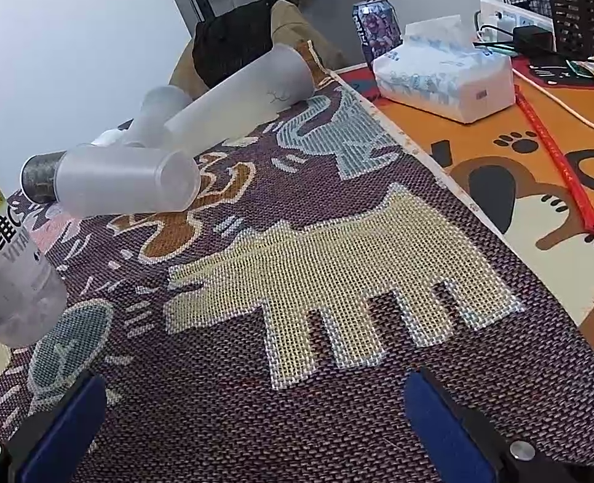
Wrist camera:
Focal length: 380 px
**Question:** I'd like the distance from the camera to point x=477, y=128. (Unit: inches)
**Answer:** Approximately 12.4 inches.

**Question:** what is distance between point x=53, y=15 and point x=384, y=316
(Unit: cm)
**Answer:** Approximately 205.2 centimetres.

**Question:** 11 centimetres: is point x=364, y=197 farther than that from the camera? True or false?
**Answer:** true

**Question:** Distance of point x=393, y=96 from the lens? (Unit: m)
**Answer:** Approximately 0.402 metres.

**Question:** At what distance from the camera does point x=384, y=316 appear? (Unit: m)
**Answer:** About 0.177 metres from the camera.

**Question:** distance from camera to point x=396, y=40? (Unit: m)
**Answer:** Looks like 0.486 metres.

